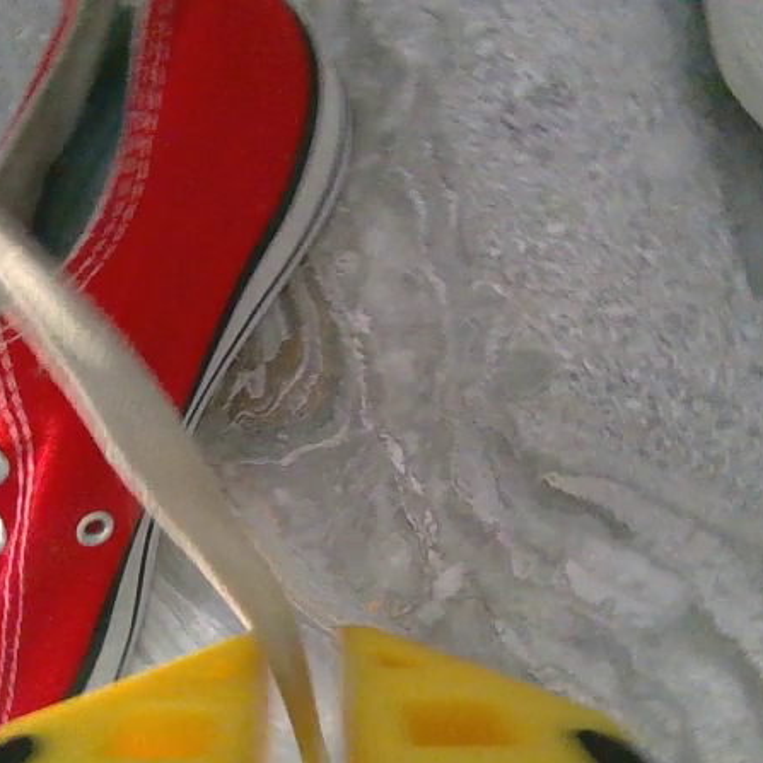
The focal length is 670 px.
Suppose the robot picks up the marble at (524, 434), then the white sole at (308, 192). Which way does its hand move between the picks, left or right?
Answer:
left
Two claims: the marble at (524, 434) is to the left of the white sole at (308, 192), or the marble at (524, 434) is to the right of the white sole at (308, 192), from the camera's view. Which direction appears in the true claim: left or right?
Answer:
right
